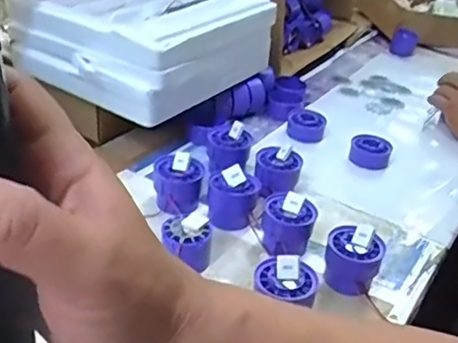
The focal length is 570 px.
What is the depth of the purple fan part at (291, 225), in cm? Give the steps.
Edges: (290, 191), (290, 254)
True span ≈ 6.6 cm
Span in pixels = 254 - 191 = 63 px
Depth = focal length × true span / span in pixels = 570 × 6.6 / 63 = 59.7 cm
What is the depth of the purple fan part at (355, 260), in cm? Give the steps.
Edges: (353, 225), (353, 296)
True span ≈ 6.9 cm
Span in pixels = 296 - 225 = 71 px
Depth = focal length × true span / span in pixels = 570 × 6.9 / 71 = 55.4 cm
